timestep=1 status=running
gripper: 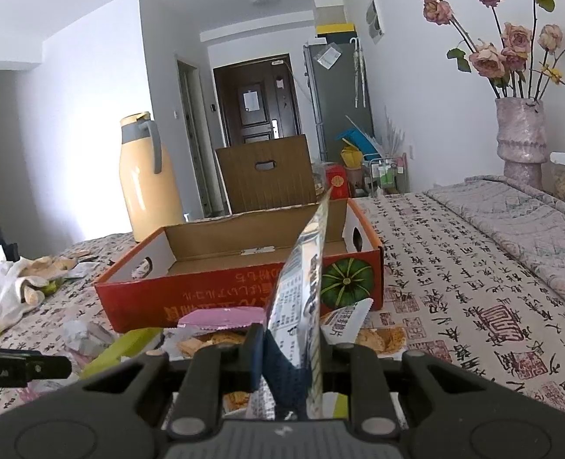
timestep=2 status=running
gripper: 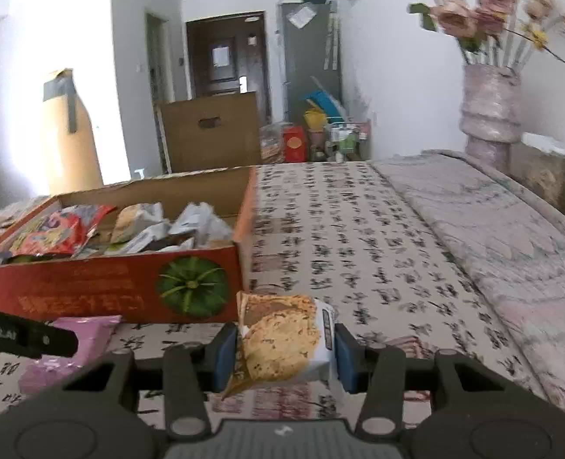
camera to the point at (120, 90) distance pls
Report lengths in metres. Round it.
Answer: The estimated depth of the point at (120, 90) from the camera is 2.5 m.
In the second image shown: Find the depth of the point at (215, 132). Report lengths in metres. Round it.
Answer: The depth of the point at (215, 132) is 1.2 m.
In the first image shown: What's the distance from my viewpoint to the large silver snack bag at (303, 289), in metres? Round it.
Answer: The camera's distance to the large silver snack bag at (303, 289) comes out to 0.1 m.
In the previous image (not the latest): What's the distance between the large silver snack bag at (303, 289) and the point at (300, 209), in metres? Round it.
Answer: From the large silver snack bag at (303, 289) to the point at (300, 209) it is 0.4 m.
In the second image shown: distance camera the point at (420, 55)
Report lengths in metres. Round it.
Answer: The camera is separated from the point at (420, 55) by 1.1 m.
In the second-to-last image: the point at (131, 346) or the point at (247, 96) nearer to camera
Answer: Of the point at (131, 346) and the point at (247, 96), the lower depth value goes to the point at (131, 346).
